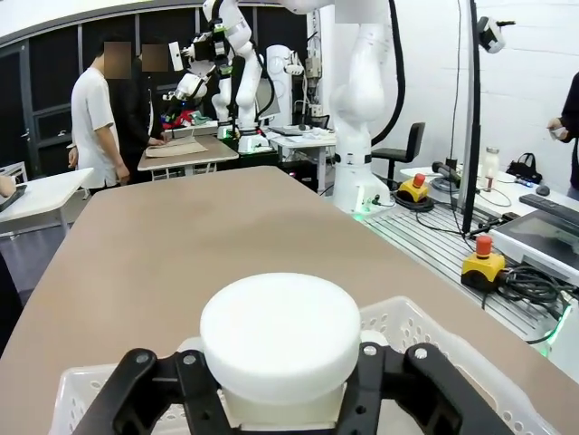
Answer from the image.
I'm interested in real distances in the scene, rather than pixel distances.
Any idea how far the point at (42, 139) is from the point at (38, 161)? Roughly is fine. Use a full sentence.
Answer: The distance from the point at (42, 139) to the point at (38, 161) is 36cm.
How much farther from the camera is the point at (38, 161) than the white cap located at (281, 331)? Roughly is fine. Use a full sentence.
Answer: The depth of the point at (38, 161) exceeds that of the white cap located at (281, 331) by 385cm.
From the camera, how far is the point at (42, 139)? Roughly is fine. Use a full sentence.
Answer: From the look of it, the point at (42, 139) is 387cm from the camera.
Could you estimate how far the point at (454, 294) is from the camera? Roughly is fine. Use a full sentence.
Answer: Along the camera's viewing axis, the point at (454, 294) is 38cm out.
